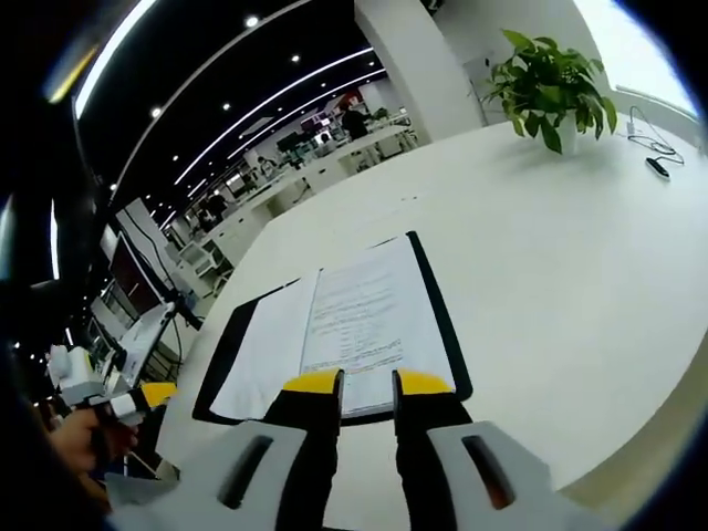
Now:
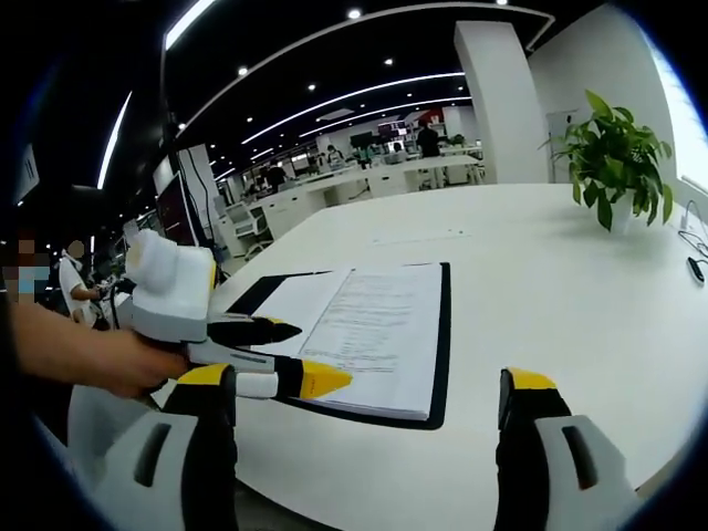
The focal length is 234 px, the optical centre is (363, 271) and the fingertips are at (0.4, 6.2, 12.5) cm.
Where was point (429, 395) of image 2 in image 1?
[448, 367]
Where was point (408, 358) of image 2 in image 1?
[412, 339]
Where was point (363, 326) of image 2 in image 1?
[353, 323]
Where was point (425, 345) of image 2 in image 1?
[422, 320]
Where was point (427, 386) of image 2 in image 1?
[442, 359]
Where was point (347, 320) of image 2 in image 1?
[335, 322]
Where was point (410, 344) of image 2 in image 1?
[408, 324]
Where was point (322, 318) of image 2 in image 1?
[308, 328]
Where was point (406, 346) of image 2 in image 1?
[405, 328]
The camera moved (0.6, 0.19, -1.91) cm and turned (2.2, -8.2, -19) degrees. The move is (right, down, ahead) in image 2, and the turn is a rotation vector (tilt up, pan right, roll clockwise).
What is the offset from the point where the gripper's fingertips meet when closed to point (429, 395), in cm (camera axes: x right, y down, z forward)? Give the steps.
Same point in image 1: (448, 367)
Lens distortion: too large to triangulate
Estimated depth ≈ 20.4 cm
Right of the camera ≈ 6.7 cm
Down from the camera ≈ 12.4 cm
From the fingertips = (right, down, depth) - fingertips = (6.7, 12.4, 20.4) - (0.4, 6.2, 12.5) = (6.3, 6.2, 7.9) cm
Is that point where the fingertips would close? no
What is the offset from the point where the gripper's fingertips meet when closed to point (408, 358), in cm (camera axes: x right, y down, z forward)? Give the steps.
Same point in image 1: (412, 339)
Lens distortion: too large to triangulate
Estimated depth ≈ 25.3 cm
Right of the camera ≈ 5.2 cm
Down from the camera ≈ 10.0 cm
From the fingertips = (right, down, depth) - fingertips = (5.2, 10.0, 25.3) - (0.4, 6.2, 12.5) = (4.8, 3.8, 12.8) cm
Is that point where the fingertips would close? no
